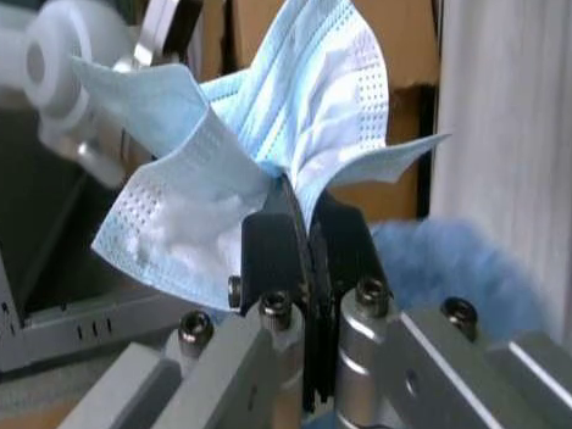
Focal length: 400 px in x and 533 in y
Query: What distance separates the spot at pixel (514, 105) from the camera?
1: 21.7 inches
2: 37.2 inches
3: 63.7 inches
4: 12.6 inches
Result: 1
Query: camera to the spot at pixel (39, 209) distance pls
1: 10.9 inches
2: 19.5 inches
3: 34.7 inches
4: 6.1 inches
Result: 3
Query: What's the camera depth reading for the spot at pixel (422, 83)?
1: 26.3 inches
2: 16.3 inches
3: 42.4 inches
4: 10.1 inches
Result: 1
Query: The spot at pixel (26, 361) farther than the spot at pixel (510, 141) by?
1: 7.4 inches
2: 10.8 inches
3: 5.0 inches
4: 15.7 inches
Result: 1
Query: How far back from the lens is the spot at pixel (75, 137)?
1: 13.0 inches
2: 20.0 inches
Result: 1
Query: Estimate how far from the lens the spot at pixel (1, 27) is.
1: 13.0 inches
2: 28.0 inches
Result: 1
